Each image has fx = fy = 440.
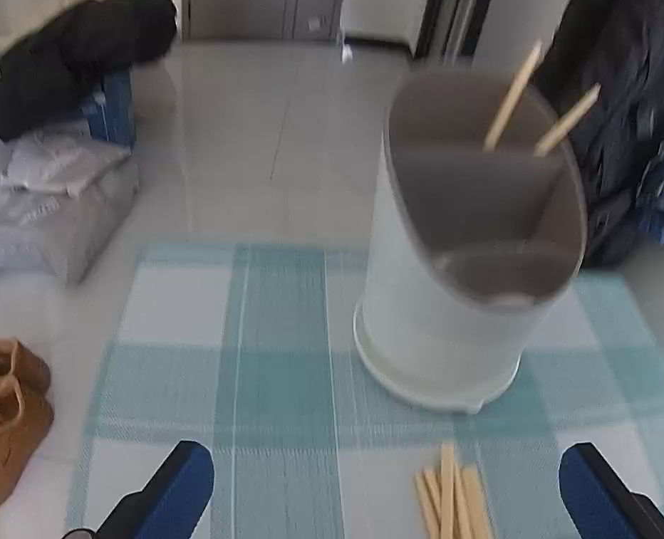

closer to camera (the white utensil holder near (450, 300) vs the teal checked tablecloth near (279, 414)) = The white utensil holder
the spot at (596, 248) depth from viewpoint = 471 mm
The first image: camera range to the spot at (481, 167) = 212 mm
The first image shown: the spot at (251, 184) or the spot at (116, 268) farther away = The spot at (251, 184)
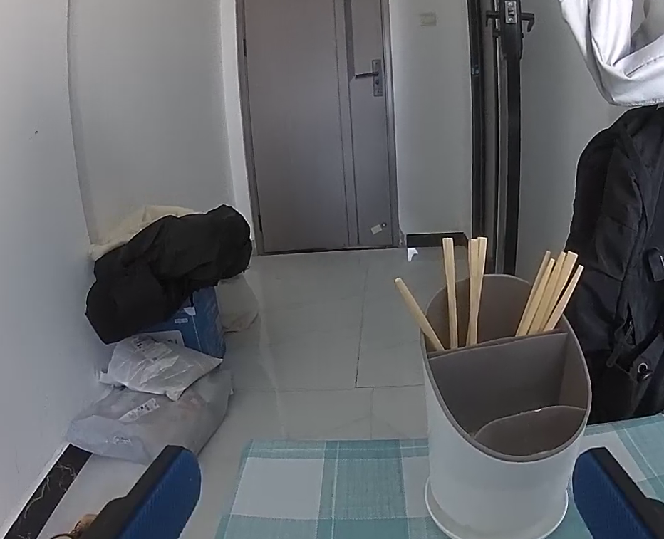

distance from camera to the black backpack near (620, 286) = 441 mm
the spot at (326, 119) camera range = 2383 mm
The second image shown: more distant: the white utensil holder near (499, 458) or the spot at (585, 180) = The spot at (585, 180)
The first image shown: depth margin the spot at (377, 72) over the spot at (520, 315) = 1742 mm
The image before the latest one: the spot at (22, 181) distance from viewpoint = 883 mm
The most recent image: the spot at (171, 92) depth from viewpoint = 1694 mm
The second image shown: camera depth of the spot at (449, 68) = 2189 mm
